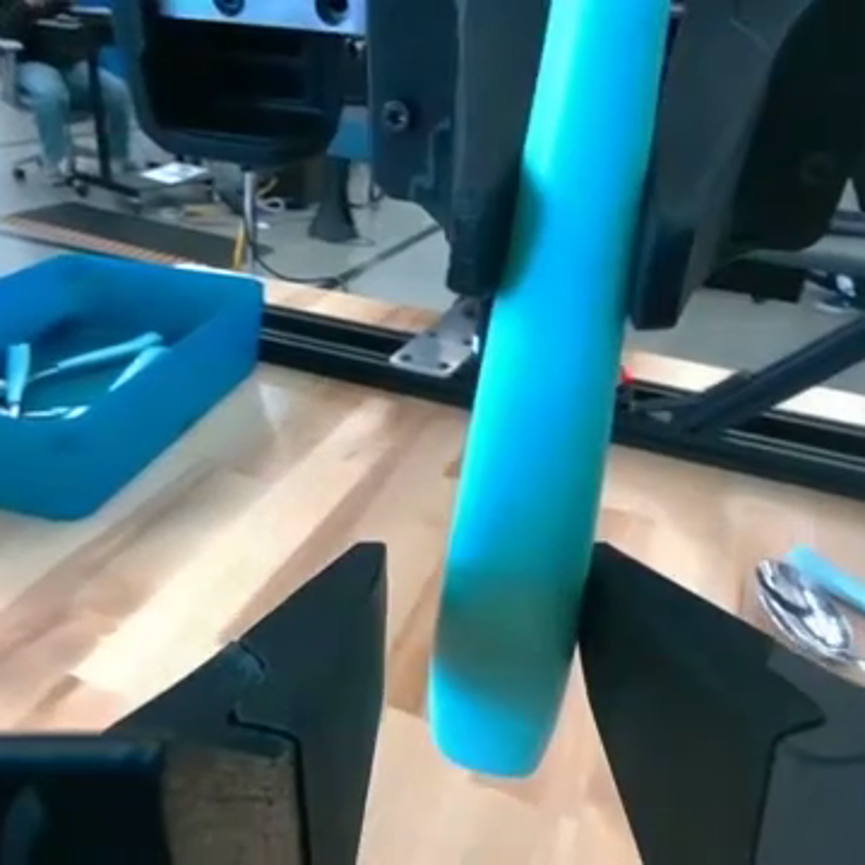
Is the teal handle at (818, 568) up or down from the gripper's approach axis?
down
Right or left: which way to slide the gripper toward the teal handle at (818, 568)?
right
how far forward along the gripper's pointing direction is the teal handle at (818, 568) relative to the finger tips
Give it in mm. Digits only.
275
